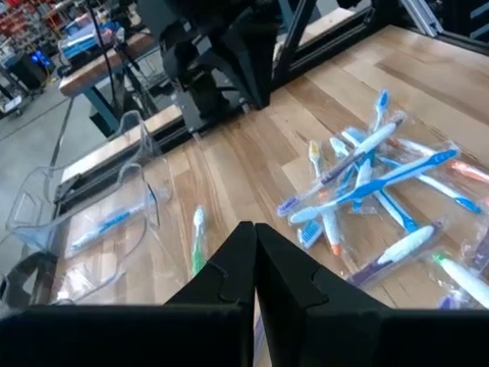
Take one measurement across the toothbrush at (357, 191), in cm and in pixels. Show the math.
True size: about 19.3 cm
Edge pixels: (289, 220), (457, 150)
Size in the image = sqrt((457 - 289)^2 + (220 - 150)^2) = 182 px
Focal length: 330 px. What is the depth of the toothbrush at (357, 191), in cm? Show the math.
Distance from the camera = focal length * true size / size in the image = 330 * 19.3 / 182 = 35.0 cm
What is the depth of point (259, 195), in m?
0.459
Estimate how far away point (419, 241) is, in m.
0.305
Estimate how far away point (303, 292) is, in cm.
6.3
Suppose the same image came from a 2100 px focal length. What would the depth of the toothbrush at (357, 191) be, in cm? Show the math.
Distance from the camera = focal length * true size / size in the image = 2100 * 19.3 / 182 = 222.7 cm
